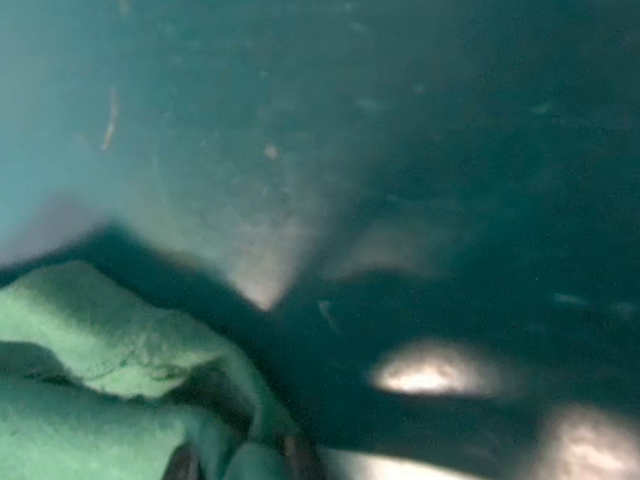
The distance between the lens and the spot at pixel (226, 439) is 9.9 cm.
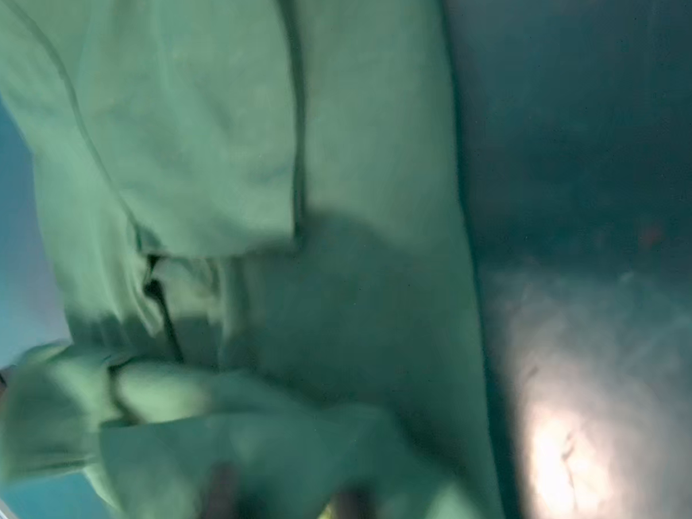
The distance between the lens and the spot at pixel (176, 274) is 16.5 cm.
